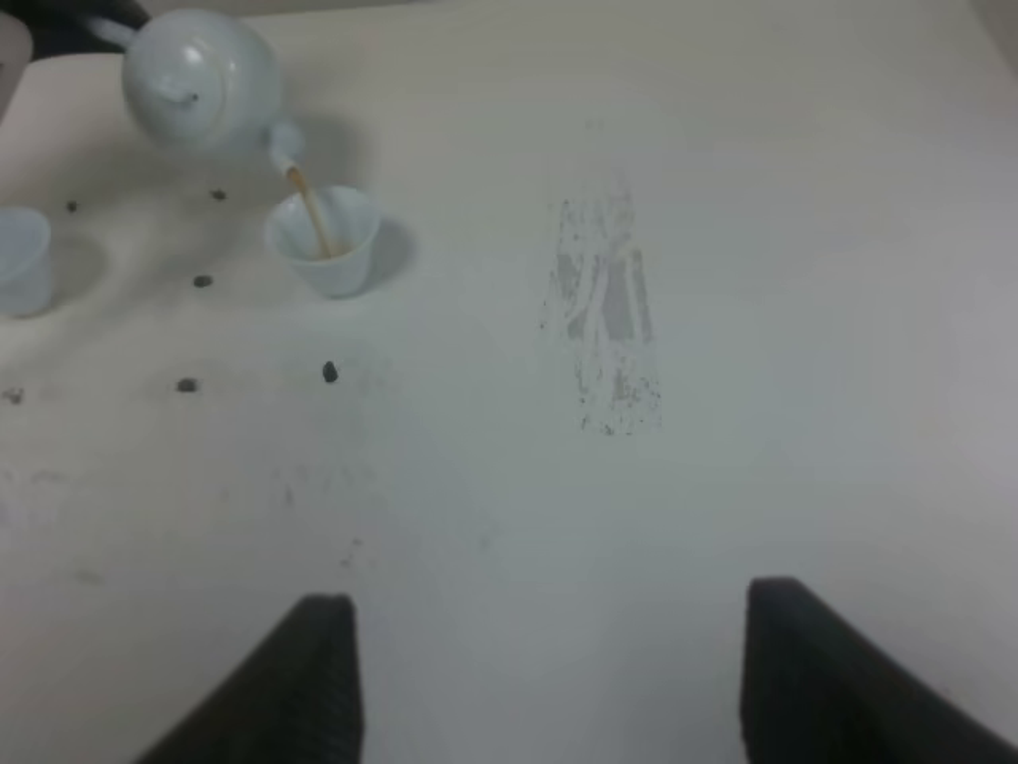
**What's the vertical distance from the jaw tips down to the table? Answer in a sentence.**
The drop is 23.8cm.

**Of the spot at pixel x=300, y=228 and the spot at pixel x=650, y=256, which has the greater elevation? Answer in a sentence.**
The spot at pixel x=300, y=228 is higher.

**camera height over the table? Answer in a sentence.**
The camera is at 35.1cm.

